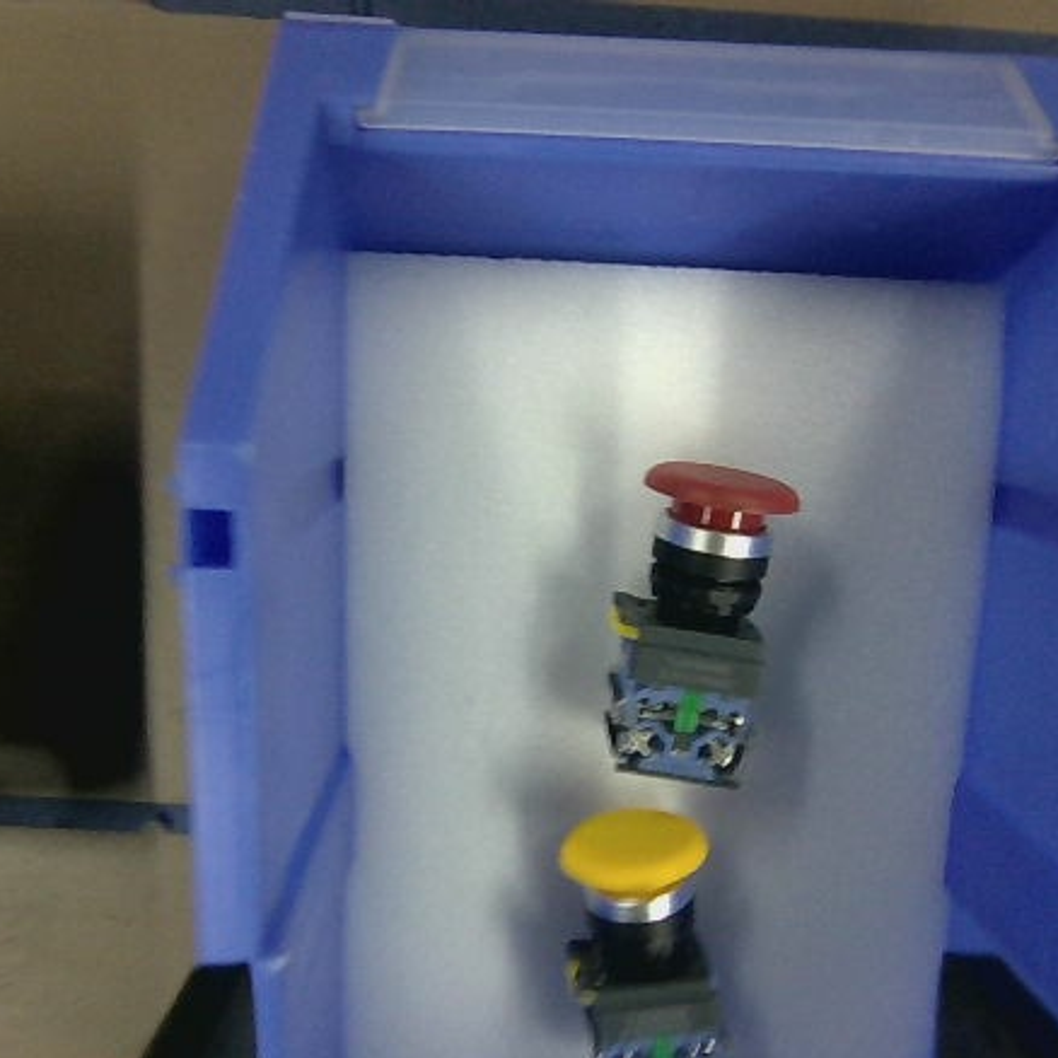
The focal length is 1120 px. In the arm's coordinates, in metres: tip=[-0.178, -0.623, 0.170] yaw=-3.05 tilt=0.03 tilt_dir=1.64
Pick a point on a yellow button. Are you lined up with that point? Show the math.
Yellow button: pixel (634, 856)
Spot straight below the gripper: (551, 709)
Offset right in the image ~ 0.022 m
Offset up in the image ~ -0.038 m
Image right, in the arm's axes = (cos(yaw), sin(yaw)) = (cos(-3.05), sin(-3.05)) = (-0.996, -0.091)
Image up, in the arm's axes = (-sin(yaw), cos(yaw)) = (0.091, -0.996)
Move = offset right * image right + offset up * image up = 0.022 * (-0.996, -0.091) + (-0.038) * (0.091, -0.996) = (-0.025, 0.036) m
Target = tip + move = (-0.178, -0.623) + (-0.025, 0.036) = (-0.203, -0.587) m
Distance to move = sqrt((-0.025)**2 + 0.036**2) = 0.044 m
Lined up (within 0.02 m)? 0.044 >= 0.02, so no
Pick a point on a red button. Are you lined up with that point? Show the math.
Red button: pixel (713, 496)
Spot straight below the gripper: (551, 709)
Offset right in the image ~ 0.041 m
Offset up in the image ~ 0.064 m
Image right, in the arm's axes = (cos(yaw), sin(yaw)) = (cos(-3.05), sin(-3.05)) = (-0.996, -0.091)
Image up, in the arm's axes = (-sin(yaw), cos(yaw)) = (0.091, -0.996)
Move = offset right * image right + offset up * image up = 0.041 * (-0.996, -0.091) + 0.064 * (0.091, -0.996) = (-0.035, -0.067) m
Target = tip + move = (-0.178, -0.623) + (-0.035, -0.067) = (-0.213, -0.690) m
Distance to move = sqrt((-0.035)**2 + (-0.067)**2) = 0.076 m
Lined up (within 0.02 m)? 0.076 >= 0.02, so no
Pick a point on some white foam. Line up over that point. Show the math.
White foam: pixel (520, 387)
Spot straight below the gripper: (551, 709)
Offset right in the image ~ -0.008 m
Offset up in the image ~ 0.093 m
Image right, in the arm's axes = (cos(yaw), sin(yaw)) = (cos(-3.05), sin(-3.05)) = (-0.996, -0.091)
Image up, in the arm's axes = (-sin(yaw), cos(yaw)) = (0.091, -0.996)
Move = offset right * image right + offset up * image up = -0.008 * (-0.996, -0.091) + 0.093 * (0.091, -0.996) = (0.016, -0.092) m
Target = tip + move = (-0.178, -0.623) + (0.016, -0.092) = (-0.162, -0.715) m
Distance to move = sqrt(0.016**2 + (-0.092)**2) = 0.093 m
Lined up already (within 0.02 m)? 0.093 >= 0.02, so no
